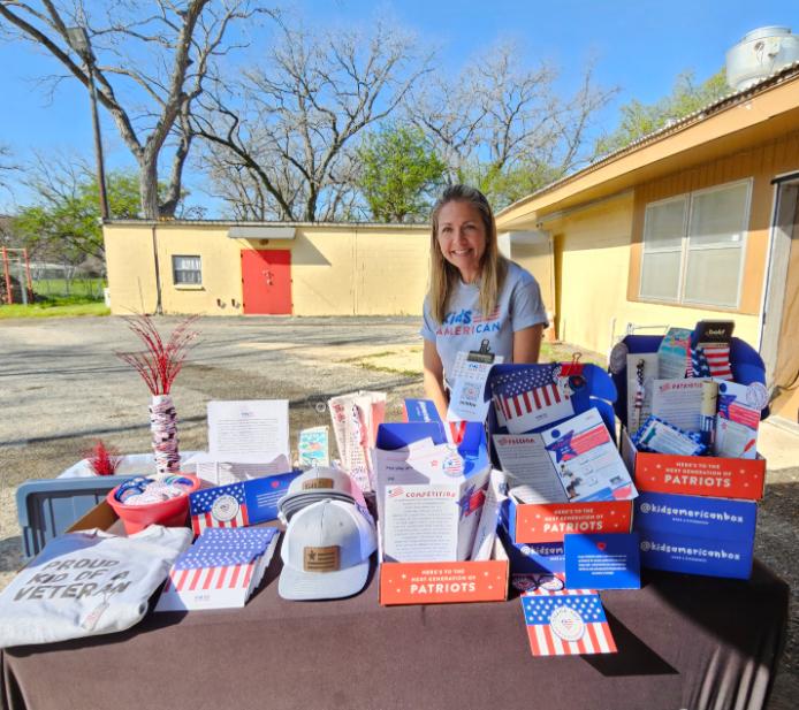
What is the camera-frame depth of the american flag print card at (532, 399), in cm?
117.5
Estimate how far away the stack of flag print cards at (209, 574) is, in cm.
106.6
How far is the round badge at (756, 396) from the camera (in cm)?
109.7
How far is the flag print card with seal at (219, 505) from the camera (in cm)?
129.7
